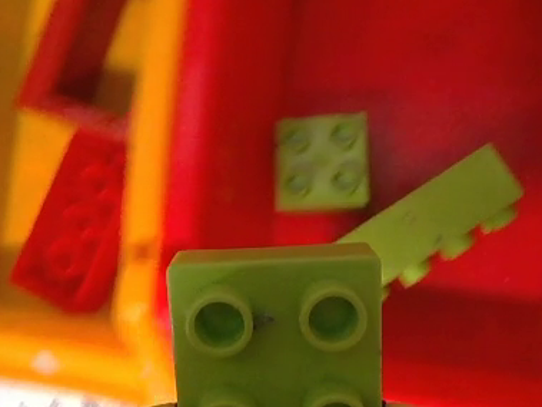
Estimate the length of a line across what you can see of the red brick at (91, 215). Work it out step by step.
Physical span ≈ 6.6 cm
Endpoints: (53, 303), (123, 143)
Apparent span = √((123 − 53)² + (303 − 143)²) = 175 px
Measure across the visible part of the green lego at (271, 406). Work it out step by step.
Physical span ≈ 3.0 cm
Endpoints: (178, 406), (382, 406)
Apparent span = 382 − 178 = 204 px
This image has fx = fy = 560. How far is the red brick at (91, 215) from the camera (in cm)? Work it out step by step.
Depth = focal length × physical span / apparent span = 560 × 6.6 / 175 = 21.1 cm
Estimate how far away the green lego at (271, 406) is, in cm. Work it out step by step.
Depth = focal length × physical span / apparent span = 560 × 3.0 / 204 = 8.2 cm
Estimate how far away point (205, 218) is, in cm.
14.8
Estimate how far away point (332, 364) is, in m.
0.08
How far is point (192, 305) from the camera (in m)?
0.08
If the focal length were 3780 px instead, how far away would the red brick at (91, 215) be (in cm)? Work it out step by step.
Depth = focal length × physical span / apparent span = 3780 × 6.6 / 175 = 142.6 cm
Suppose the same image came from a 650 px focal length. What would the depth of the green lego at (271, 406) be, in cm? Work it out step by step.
Depth = focal length × physical span / apparent span = 650 × 3.0 / 204 = 9.6 cm
